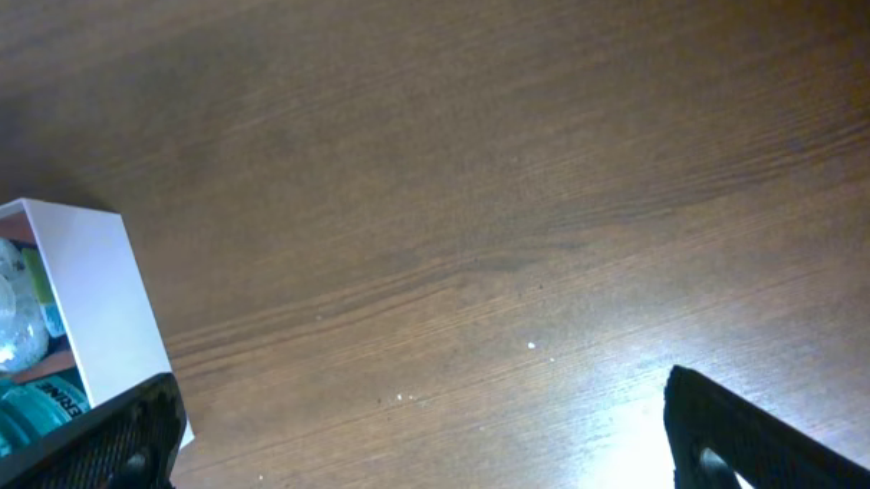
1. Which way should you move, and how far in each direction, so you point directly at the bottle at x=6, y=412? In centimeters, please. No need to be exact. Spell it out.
Twenty-three centimetres left / thirteen centimetres down
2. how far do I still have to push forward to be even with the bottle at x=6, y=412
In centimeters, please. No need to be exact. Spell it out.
Twelve centimetres
